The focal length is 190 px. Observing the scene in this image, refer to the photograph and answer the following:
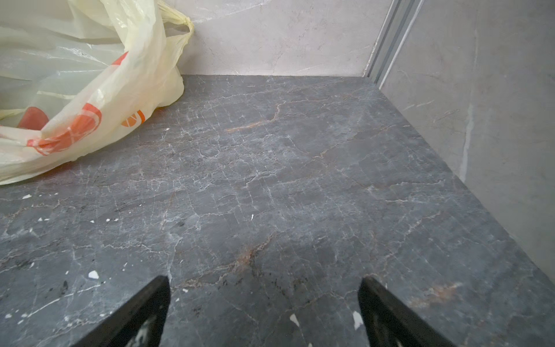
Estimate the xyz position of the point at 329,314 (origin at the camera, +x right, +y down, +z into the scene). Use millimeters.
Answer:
(49, 101, 148)

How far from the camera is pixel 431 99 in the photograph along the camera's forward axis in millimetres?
330

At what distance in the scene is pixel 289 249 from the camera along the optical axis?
0.177 m

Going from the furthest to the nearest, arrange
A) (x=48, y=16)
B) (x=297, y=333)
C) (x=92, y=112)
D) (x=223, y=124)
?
(x=48, y=16), (x=223, y=124), (x=92, y=112), (x=297, y=333)

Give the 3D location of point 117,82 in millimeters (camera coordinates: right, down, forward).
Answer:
(-146, -84, 192)

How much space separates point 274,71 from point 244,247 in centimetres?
36.6

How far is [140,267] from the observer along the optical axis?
16.2 centimetres

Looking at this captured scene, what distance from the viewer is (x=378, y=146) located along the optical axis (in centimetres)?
27.2

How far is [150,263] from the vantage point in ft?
0.538

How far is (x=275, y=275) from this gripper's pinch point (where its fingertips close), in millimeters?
76

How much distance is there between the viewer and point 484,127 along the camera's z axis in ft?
0.859

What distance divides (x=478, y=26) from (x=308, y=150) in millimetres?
282

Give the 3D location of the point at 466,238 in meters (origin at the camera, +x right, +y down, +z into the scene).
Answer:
(0.199, 0.061, 0.193)

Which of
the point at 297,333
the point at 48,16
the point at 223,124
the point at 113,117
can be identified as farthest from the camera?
the point at 48,16

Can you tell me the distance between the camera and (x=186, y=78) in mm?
366

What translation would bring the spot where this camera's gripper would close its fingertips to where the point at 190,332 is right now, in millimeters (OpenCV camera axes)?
(-52, 55, 43)

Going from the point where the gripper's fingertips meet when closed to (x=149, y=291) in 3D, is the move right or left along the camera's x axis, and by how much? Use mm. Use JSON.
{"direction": "left", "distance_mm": 46}

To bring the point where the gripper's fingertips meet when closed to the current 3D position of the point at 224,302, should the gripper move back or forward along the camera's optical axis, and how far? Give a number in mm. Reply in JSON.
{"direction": "forward", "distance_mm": 56}

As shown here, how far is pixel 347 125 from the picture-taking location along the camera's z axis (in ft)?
0.979

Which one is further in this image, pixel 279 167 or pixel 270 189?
pixel 279 167

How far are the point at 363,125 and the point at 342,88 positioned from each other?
11.2cm

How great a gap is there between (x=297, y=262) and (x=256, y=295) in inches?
1.67

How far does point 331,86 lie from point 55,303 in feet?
1.443

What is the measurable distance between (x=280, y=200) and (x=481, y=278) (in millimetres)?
188

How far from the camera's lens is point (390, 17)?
369mm

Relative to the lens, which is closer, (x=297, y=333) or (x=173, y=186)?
(x=297, y=333)

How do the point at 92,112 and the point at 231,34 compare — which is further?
the point at 231,34
